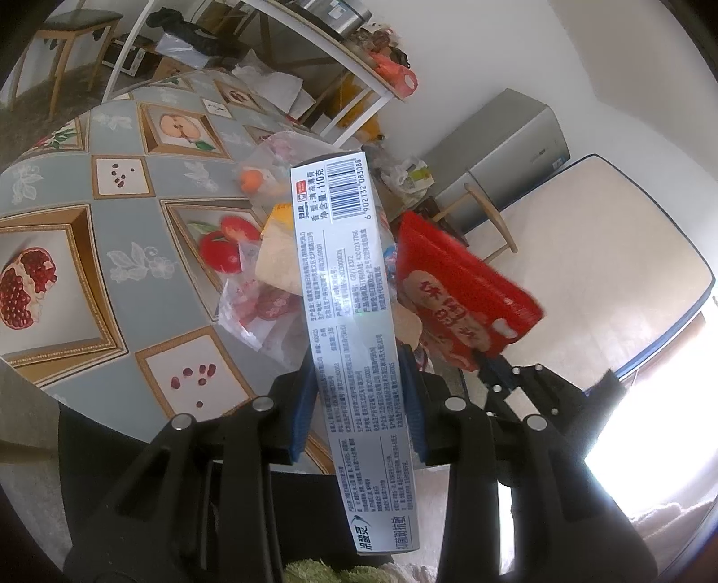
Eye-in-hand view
The distance from the camera to the point at (x=183, y=110) is 29.2 cm.
The point at (x=580, y=176) appears at a camera distance of 148.0 cm.
From the viewpoint of this photo, the point at (x=238, y=304) is 21.1 cm away.
Going straight from the point at (x=183, y=110) to the point at (x=217, y=409) covers 41.7 cm.
The distance from the camera to the point at (x=217, y=409) comes out to 15.1 cm.
